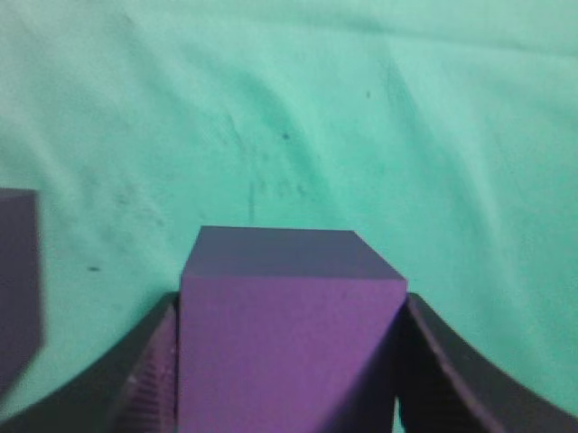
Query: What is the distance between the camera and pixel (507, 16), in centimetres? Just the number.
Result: 23.6
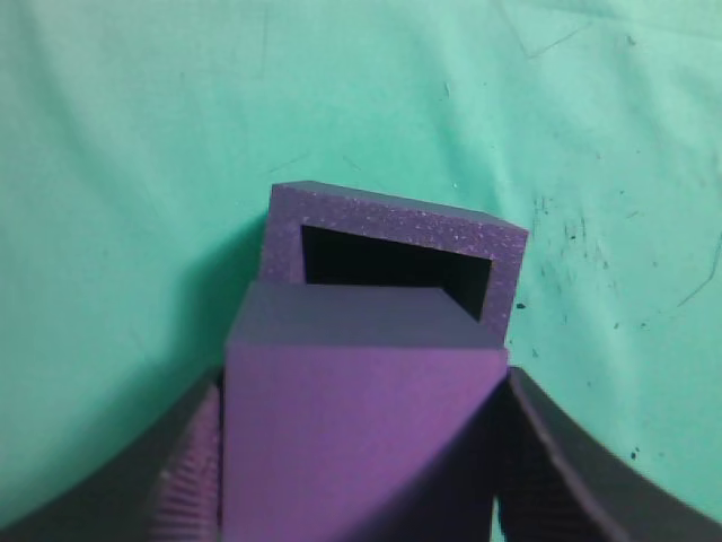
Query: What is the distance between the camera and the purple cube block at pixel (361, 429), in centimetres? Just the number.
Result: 10.8
